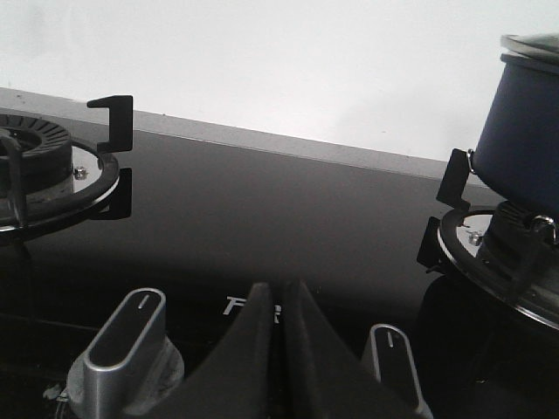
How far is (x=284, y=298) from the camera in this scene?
10.2 cm

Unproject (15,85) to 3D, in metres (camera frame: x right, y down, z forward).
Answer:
(-0.336, -0.135, 0.552)

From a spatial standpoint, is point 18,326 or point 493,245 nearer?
point 18,326

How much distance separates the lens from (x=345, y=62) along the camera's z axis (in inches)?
20.71

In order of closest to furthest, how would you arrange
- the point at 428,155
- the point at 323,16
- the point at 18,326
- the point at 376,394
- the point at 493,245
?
the point at 376,394 < the point at 18,326 < the point at 493,245 < the point at 323,16 < the point at 428,155

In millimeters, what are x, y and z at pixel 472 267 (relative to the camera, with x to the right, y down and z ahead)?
(132, 52, 297)

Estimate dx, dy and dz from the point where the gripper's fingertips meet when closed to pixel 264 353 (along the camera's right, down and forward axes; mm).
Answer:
(-3, -4, -37)

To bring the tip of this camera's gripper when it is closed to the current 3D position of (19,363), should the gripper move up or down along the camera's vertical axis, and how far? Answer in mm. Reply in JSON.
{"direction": "down", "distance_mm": 40}

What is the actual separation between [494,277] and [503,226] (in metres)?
0.044

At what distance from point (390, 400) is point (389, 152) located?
1.713ft

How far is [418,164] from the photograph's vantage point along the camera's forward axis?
0.537 meters

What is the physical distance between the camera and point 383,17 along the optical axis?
0.506m

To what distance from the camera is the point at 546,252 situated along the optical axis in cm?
27.2

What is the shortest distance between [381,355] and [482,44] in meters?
0.473

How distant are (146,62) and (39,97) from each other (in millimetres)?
142

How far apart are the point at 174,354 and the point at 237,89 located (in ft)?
1.366

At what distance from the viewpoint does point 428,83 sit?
0.531 meters

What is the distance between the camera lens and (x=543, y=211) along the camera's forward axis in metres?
0.258

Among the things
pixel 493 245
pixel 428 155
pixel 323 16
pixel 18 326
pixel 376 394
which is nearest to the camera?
pixel 376 394

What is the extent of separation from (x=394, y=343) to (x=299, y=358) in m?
0.097

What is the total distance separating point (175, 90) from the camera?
546 millimetres

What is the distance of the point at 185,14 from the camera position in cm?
51.1

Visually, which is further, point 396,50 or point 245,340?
point 396,50

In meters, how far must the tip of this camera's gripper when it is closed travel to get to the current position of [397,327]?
0.144

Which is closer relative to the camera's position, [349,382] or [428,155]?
[349,382]

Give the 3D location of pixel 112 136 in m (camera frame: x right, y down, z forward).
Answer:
(-0.145, -0.048, 0.373)

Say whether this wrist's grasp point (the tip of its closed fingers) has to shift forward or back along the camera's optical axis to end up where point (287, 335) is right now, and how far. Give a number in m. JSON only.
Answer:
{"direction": "back", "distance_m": 0.023}
